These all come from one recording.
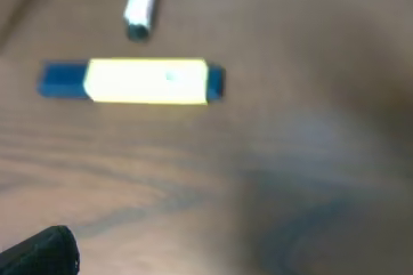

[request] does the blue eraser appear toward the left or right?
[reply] Left.
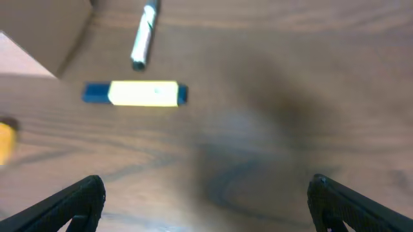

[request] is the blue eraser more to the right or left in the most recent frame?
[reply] Left.
